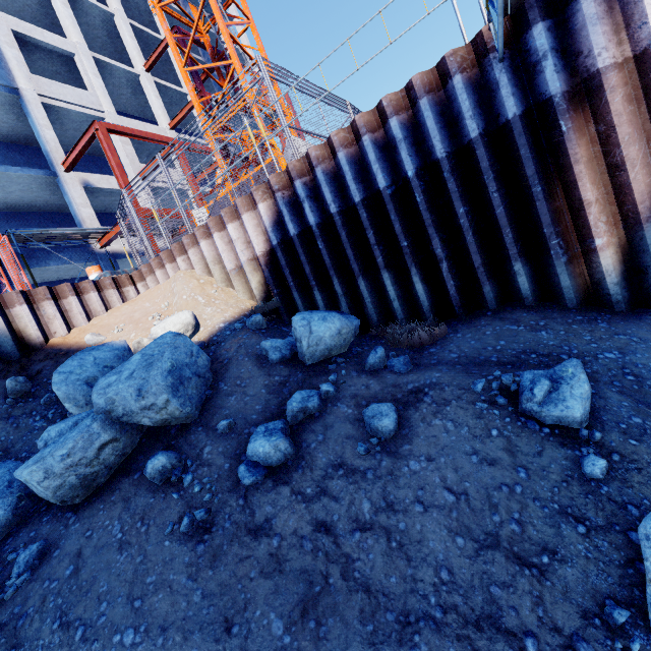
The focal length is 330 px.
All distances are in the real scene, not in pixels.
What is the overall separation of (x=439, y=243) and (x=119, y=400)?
519 centimetres

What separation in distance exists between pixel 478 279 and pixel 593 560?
387 centimetres

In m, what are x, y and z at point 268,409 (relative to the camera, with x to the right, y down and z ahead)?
(-0.78, 1.13, 4.40)

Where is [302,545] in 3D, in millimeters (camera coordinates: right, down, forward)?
(-208, 1998, 2953)

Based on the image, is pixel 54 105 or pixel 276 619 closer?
pixel 276 619

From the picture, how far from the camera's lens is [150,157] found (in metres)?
24.5

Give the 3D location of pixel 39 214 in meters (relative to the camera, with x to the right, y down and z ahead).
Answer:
(-16.19, -6.30, 18.41)

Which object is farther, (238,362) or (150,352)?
(238,362)

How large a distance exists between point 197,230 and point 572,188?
7.23 metres

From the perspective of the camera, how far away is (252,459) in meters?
3.71

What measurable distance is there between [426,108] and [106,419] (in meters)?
6.24

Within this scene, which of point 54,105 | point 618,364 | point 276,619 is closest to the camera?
point 276,619

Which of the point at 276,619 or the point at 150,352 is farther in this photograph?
the point at 150,352

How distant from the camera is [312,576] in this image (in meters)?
2.77

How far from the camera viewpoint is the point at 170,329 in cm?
623

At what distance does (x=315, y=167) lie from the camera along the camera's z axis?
599 centimetres

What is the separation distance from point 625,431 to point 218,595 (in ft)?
12.4

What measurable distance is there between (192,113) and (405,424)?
33200 mm

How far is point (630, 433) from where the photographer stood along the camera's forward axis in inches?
113

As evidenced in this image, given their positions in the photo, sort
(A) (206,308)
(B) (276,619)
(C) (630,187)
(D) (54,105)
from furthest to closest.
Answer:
(D) (54,105), (A) (206,308), (C) (630,187), (B) (276,619)

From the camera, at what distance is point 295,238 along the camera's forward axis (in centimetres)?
659

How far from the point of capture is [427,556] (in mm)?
2576

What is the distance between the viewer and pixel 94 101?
18.6m
